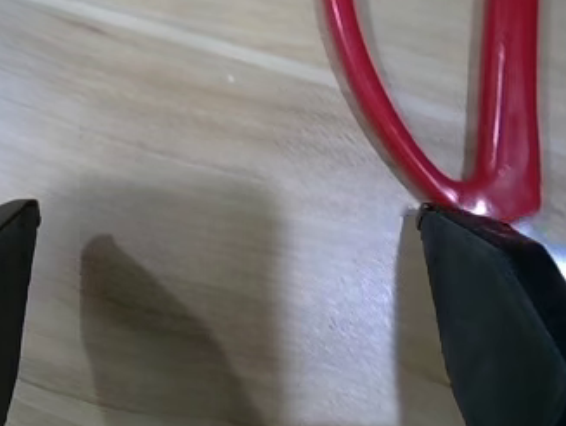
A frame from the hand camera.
the camera and point column 279, row 165 less than 20cm apart? True or false?

True.

Along the viewing direction, how far away is point column 246, row 206? Use a full sentence.

The camera is separated from point column 246, row 206 by 13.4cm.

i need the depth for point column 196, row 153
Use a full sentence.

Point column 196, row 153 is at a depth of 13.5cm.

